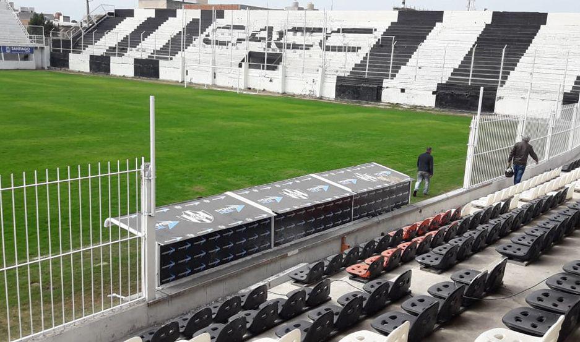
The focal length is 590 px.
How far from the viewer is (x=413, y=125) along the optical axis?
28.4m

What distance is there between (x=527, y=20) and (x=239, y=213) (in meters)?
42.9

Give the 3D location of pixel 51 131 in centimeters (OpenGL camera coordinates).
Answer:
(-870, 144, -2130)

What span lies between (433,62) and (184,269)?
38.7 metres

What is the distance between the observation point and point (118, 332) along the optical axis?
25.0 feet

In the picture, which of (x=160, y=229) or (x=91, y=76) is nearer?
(x=160, y=229)

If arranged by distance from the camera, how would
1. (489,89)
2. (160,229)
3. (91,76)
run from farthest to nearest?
(91,76), (489,89), (160,229)

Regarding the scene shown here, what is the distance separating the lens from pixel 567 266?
26.4 ft

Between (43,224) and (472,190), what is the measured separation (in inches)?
416

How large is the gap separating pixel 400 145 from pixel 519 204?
324 inches

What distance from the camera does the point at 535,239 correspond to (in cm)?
905

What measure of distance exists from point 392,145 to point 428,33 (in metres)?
29.4

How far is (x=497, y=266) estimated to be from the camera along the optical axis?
781cm

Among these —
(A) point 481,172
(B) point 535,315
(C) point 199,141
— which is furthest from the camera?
(C) point 199,141

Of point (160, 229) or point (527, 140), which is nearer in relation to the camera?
point (160, 229)

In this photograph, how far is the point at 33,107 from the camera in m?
27.3

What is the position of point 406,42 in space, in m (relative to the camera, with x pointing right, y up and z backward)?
(9.54, 10.56, -47.97)

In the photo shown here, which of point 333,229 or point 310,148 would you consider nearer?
point 333,229

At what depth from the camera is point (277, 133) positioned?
77.6ft

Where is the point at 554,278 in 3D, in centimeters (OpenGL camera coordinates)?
(348, -142, -770)

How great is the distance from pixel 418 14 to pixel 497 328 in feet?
159

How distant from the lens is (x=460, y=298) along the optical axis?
709 centimetres

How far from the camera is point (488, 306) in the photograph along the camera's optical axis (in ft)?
25.1
